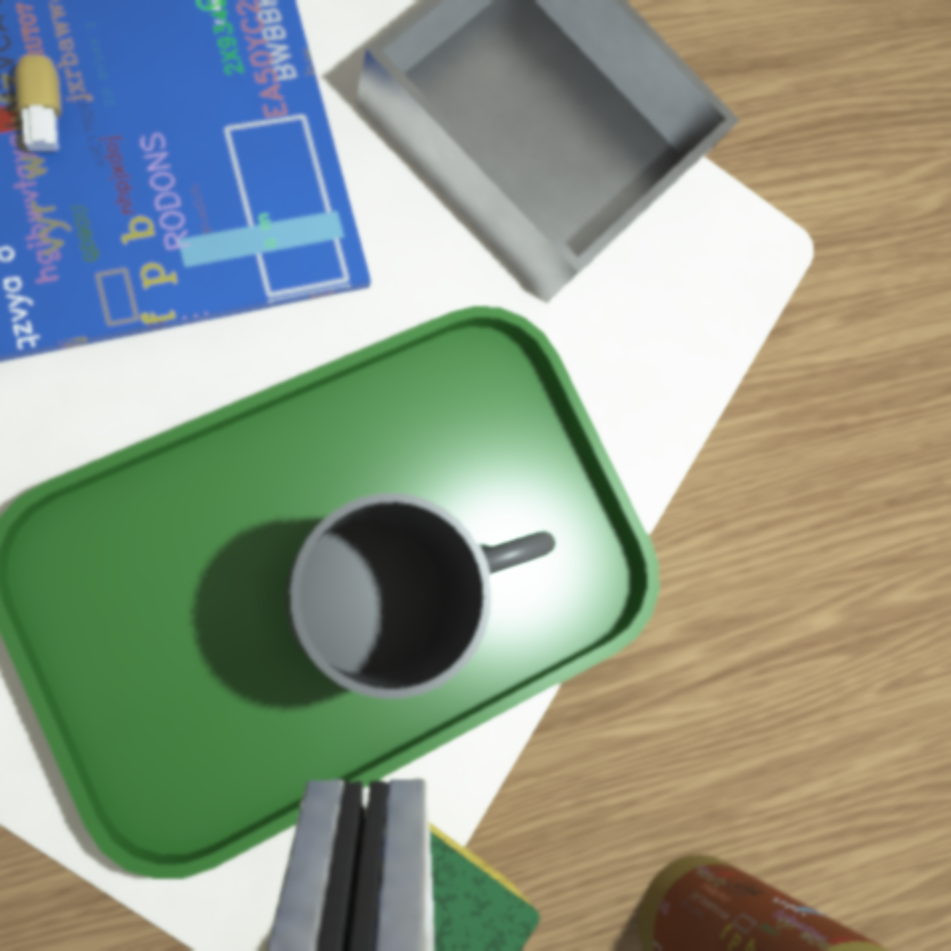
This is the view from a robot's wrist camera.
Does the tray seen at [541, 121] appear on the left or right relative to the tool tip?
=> Right
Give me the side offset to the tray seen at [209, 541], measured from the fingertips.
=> Left: 8.4 cm
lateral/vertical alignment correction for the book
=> Left: 16.8 cm; up: 8.6 cm
